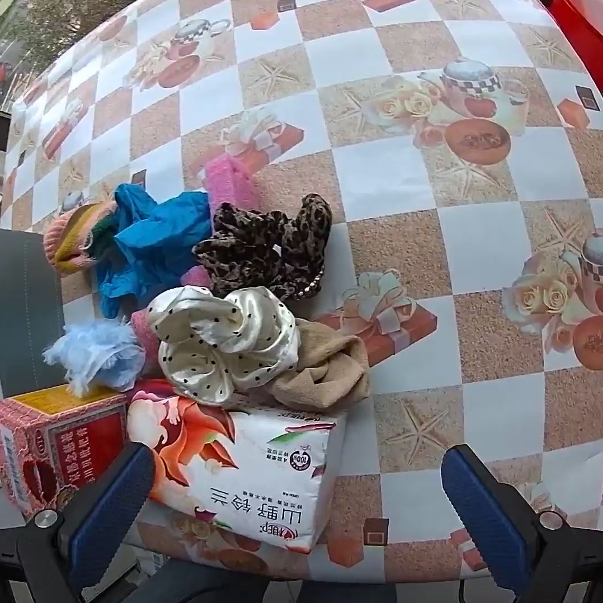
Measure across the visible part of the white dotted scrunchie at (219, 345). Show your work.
Real size ≈ 7.9 cm
Edge pixels: (159, 357), (294, 318)
Apparent size = √((294 - 159)² + (357 - 318)²) = 141 px
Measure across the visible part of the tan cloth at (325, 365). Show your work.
Real size ≈ 5.1 cm
Edge pixels: (310, 409), (338, 332)
Apparent size = √((338 - 310)² + (409 - 332)²) = 82 px
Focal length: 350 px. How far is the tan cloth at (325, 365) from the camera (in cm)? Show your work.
Depth = focal length · real size / apparent size = 350 · 5.1 / 82 = 21.8 cm
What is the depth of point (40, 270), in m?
0.303
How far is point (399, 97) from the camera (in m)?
0.211
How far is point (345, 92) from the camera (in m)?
0.223
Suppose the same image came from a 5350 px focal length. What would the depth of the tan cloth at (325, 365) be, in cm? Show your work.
Depth = focal length · real size / apparent size = 5350 · 5.1 / 82 = 332.7 cm
